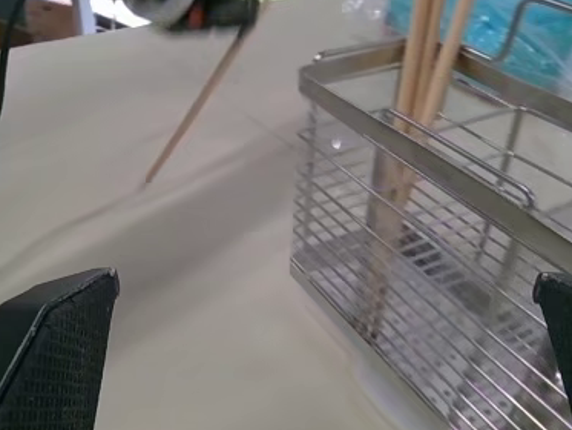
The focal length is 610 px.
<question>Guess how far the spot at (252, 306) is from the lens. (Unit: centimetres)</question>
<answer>Roughly 36.3 centimetres from the viewpoint.</answer>
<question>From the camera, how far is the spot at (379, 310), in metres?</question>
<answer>About 0.317 metres.</answer>
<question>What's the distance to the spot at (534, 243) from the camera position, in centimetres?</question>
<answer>19.0 centimetres from the camera.</answer>
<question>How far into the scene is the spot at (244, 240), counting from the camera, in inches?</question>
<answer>Roughly 16.4 inches.</answer>
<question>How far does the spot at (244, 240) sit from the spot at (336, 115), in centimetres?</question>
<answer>Approximately 16.3 centimetres.</answer>
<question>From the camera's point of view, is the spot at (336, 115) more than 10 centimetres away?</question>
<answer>yes</answer>
